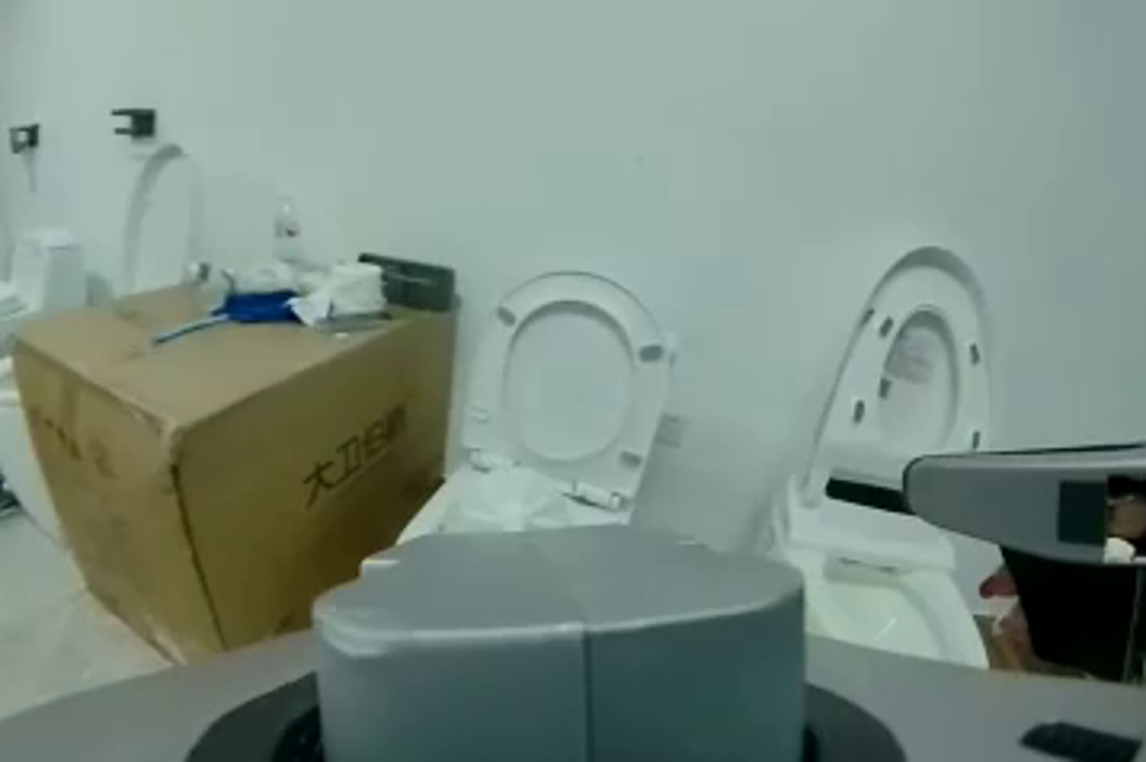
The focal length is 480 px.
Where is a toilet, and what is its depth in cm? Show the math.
Location: (564, 395)
Opposite edges: (466, 393), (644, 465)
Size in pixels = √((644 - 466)² + (465 - 393)²) = 192 px
Physical size ≈ 36.4 cm
Depth = focal length · physical size / size in pixels = 480 · 36.4 / 192 = 91.0 cm
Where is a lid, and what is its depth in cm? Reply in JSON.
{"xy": [913, 372], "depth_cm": 88.4}
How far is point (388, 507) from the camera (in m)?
1.090
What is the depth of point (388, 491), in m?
1.073
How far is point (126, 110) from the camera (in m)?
1.340
